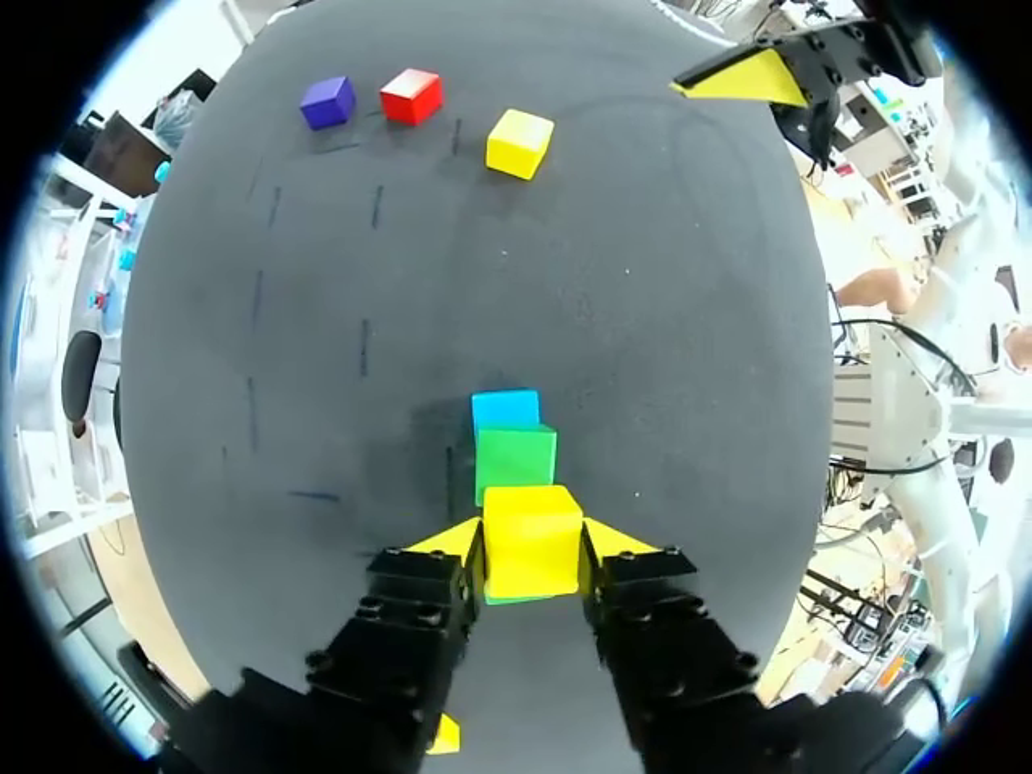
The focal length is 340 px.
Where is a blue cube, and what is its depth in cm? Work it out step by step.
Pixel: (510, 410)
Edge pixels: (473, 415), (539, 406)
Size in the image = √((539 − 473)² + (415 − 406)²) = 67 px
True size ≈ 3.0 cm
Depth = focal length × true size ÷ size in the image = 340 × 3.0 ÷ 67 = 15.2 cm
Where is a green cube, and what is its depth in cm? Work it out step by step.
Pixel: (513, 458)
Edge pixels: (476, 466), (553, 466)
Size in the image = 553 − 476 = 77 px
True size ≈ 2.9 cm
Depth = focal length × true size ÷ size in the image = 340 × 2.9 ÷ 77 = 12.8 cm
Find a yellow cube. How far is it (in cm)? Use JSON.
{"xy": [521, 136], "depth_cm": 14.9}
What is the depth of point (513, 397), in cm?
15.5
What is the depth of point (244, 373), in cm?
15.9
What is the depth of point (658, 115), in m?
0.197
